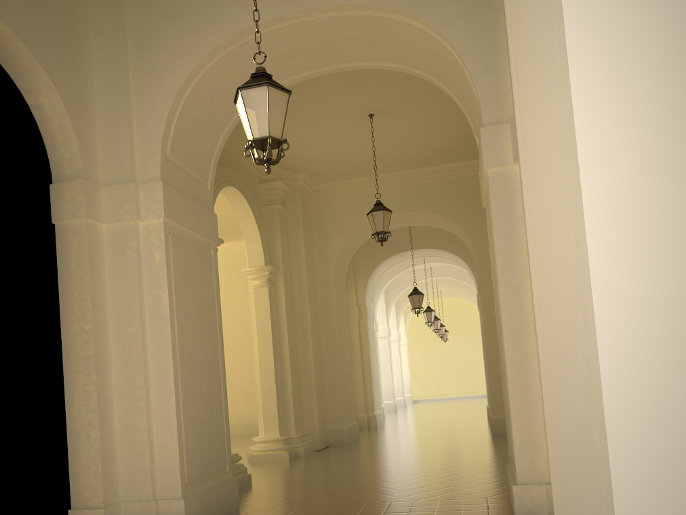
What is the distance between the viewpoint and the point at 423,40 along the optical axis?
7058 mm

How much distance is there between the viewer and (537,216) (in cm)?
249

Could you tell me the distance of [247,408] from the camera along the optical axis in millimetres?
19669

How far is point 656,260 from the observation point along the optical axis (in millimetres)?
1485

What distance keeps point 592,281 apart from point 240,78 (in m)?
6.97

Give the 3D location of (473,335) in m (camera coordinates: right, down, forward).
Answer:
(8.88, 5.27, 40.03)

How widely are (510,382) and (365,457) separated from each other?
6.58 meters

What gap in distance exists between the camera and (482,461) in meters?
9.81

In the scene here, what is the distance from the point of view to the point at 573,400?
1891mm

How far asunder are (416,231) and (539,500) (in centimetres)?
1446

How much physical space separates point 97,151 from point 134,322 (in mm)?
2032

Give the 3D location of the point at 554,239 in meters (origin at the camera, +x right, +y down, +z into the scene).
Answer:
(0.73, -0.06, 2.07)

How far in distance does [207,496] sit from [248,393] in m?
13.2

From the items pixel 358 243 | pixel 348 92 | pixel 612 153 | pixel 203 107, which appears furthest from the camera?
pixel 358 243

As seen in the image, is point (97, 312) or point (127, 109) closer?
point (97, 312)

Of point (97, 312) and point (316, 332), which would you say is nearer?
point (97, 312)

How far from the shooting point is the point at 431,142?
1345 cm

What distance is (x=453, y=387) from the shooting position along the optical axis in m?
39.6

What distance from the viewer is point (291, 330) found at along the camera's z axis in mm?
13635

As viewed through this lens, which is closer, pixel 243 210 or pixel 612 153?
pixel 612 153

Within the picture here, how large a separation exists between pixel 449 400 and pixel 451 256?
54.1 feet

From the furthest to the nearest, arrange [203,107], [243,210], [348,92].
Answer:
1. [243,210]
2. [348,92]
3. [203,107]

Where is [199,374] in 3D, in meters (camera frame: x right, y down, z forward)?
(-1.76, 1.43, 7.15)
